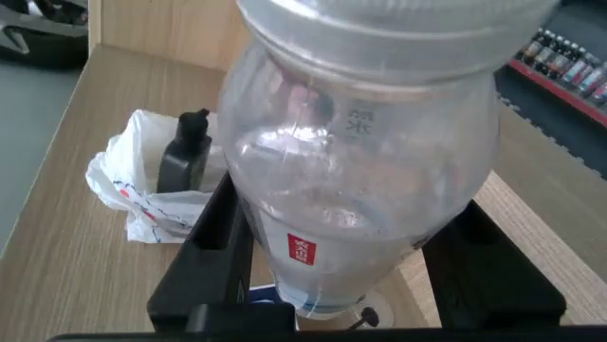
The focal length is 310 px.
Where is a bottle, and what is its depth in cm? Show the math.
Position in the image: (186, 152)
Edge pixels: (166, 147), (207, 157)
Size in the image = sqrt((207 - 166)^2 + (157 - 147)^2) = 42 px
True size ≈ 4.5 cm
Distance = focal length * true size / size in the image = 310 * 4.5 / 42 = 33.2 cm
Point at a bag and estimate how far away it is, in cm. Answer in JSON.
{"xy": [125, 166], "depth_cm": 33.8}
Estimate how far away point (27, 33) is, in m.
1.444
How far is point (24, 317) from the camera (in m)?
0.265
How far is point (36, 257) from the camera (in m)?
0.301
